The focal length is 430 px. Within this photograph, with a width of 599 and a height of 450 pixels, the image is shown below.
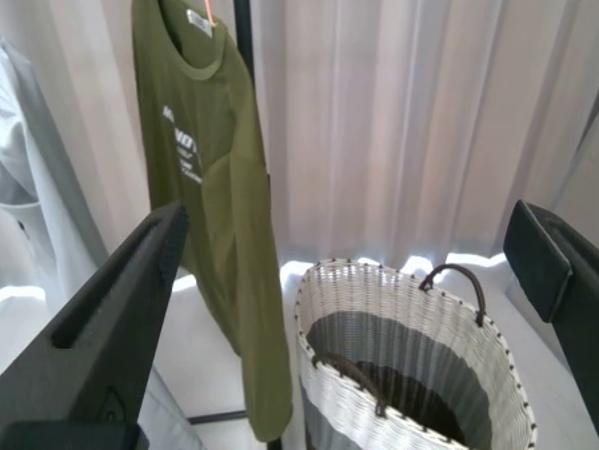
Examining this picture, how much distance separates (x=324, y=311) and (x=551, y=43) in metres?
1.078

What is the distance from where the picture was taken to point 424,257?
67.27 inches

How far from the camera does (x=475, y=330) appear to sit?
0.850m

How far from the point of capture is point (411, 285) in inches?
37.52

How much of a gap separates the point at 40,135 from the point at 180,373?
96.7 cm

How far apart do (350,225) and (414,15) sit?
0.723 metres

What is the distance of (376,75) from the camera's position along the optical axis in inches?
48.92

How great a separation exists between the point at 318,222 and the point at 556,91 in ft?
2.995

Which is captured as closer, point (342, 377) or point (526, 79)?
point (342, 377)

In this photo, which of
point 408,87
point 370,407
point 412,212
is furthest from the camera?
point 412,212

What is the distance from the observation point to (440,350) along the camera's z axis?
0.956 metres

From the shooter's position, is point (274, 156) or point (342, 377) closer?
point (342, 377)

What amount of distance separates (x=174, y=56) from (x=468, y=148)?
44.53 inches

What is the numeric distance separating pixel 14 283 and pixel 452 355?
4.795 ft

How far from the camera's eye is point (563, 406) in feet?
3.775

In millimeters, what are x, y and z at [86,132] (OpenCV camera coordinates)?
(-614, -267, 1262)

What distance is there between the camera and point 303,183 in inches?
57.51

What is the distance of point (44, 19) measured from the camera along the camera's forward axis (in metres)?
1.072

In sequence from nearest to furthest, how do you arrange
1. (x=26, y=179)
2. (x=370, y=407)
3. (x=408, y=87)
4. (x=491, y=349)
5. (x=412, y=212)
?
(x=26, y=179)
(x=370, y=407)
(x=491, y=349)
(x=408, y=87)
(x=412, y=212)

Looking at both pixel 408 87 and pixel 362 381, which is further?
pixel 408 87

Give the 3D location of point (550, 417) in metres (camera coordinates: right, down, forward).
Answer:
(0.683, 0.523, 1.128)

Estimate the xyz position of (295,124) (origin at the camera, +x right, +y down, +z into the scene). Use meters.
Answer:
(-0.008, -0.310, 1.331)

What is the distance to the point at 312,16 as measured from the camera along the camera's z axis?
1.142 m
